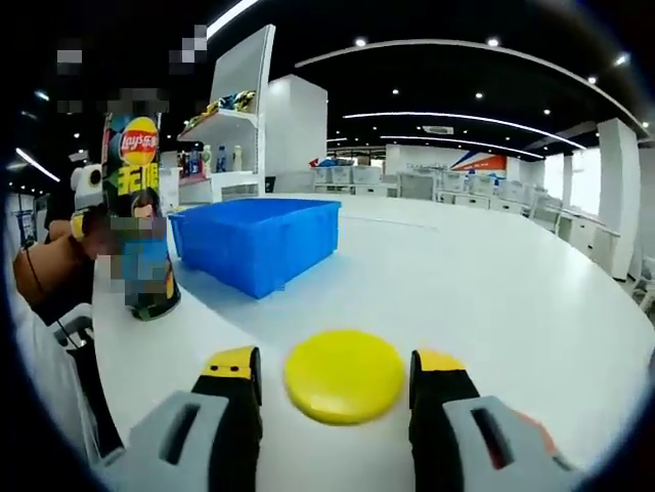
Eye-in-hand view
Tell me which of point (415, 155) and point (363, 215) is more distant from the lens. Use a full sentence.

Between point (415, 155) and point (363, 215), the more distant from the lens is point (415, 155).

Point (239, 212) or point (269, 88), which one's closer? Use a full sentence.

Between point (239, 212) and point (269, 88), the nearer to the camera turns out to be point (239, 212).

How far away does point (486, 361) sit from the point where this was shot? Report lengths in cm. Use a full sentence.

The camera's distance to point (486, 361) comes out to 10.8 centimeters.

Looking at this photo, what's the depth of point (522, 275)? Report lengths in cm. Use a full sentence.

Point (522, 275) has a depth from the camera of 22.0 centimeters.

